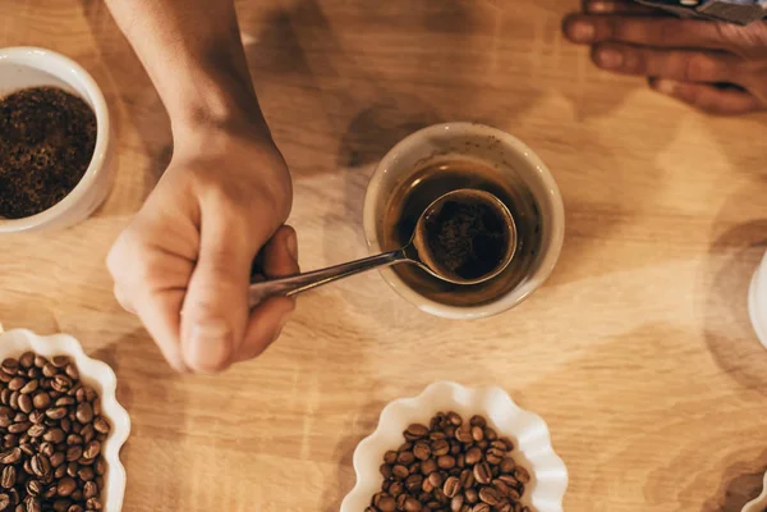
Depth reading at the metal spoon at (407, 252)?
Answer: roughly 17.3 in
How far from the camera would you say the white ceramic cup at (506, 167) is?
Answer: roughly 18.0 in
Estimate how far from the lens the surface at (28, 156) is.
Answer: roughly 19.2 in
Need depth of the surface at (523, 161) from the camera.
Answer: roughly 17.5 in
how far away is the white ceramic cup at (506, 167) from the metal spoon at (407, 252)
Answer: roughly 2.4 in
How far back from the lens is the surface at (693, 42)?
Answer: roughly 19.4 in
